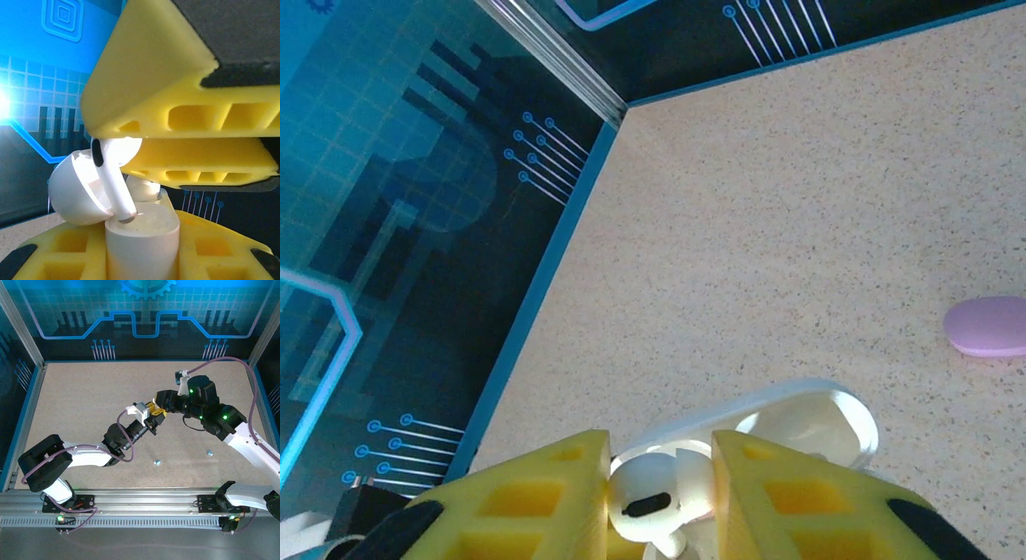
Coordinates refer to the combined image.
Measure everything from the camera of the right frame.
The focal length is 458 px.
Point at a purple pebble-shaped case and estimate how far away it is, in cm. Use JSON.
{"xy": [988, 327], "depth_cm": 32.0}
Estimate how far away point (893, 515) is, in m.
0.059
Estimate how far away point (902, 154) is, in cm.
44.7
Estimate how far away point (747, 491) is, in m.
0.066
